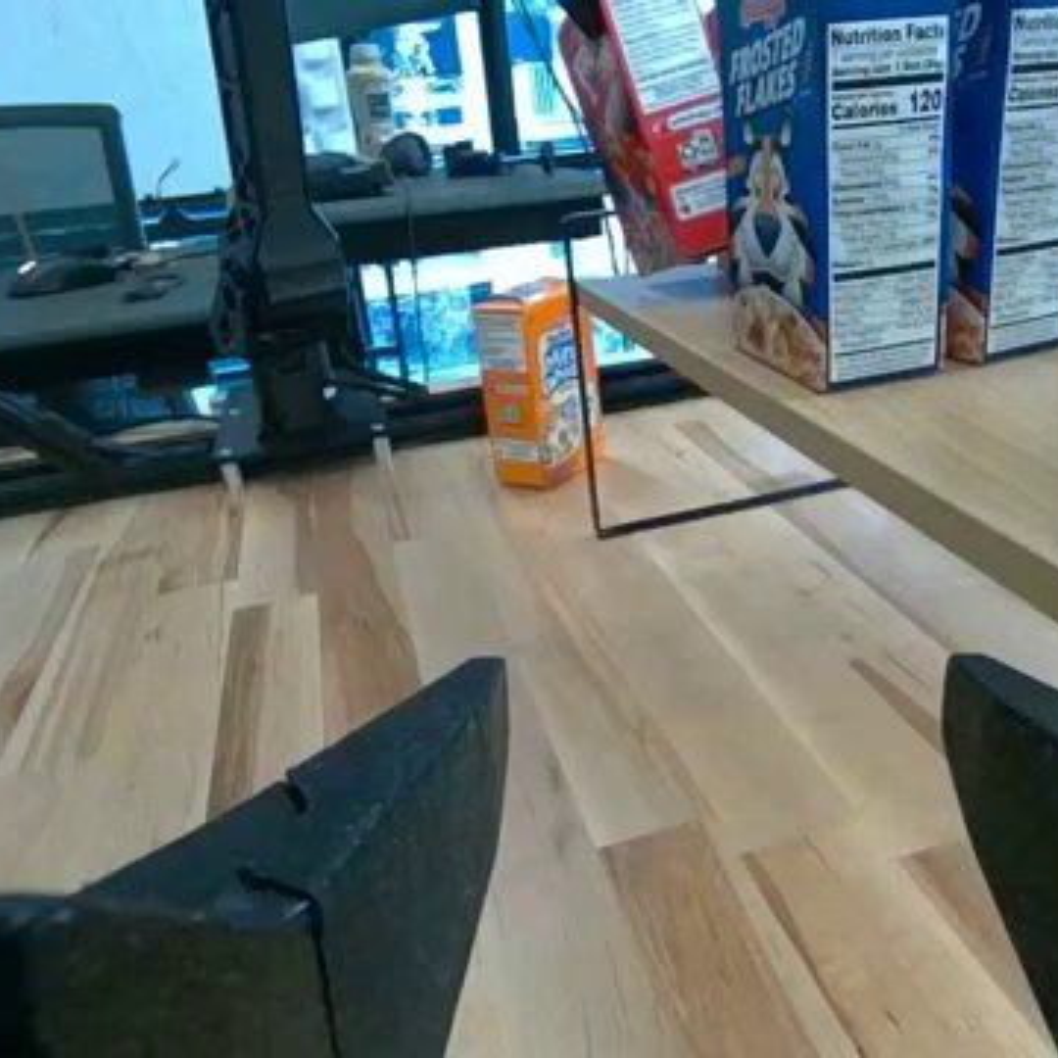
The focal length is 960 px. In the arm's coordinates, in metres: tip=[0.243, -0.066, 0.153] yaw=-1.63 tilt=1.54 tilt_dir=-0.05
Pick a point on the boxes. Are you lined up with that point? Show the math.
Boxes: pixel (877, 260)
Going straight down, the gripper lands: below the image
Offset right in the image ≈ 0.058 m
Offset up in the image ≈ 0.192 m
Image right, in the arm's axes = (cos(yaw), sin(yaw)) = (cos(-1.63), sin(-1.63)) = (-0.059, -0.998)
Image up, in the arm's axes = (-sin(yaw), cos(yaw)) = (0.998, -0.059)
Move = offset right · image right + offset up · image up = 0.058 · (-0.059, -0.998) + 0.192 · (0.998, -0.059) = (0.188, -0.069) m
Goal = tip + move = (0.243, -0.066) + (0.188, -0.069) = (0.431, -0.135) m
Distance to move = √(0.188² + (-0.069)²) = 0.200 m
Lined up (within 0.02 m)? 0.200 ≥ 0.02, so no
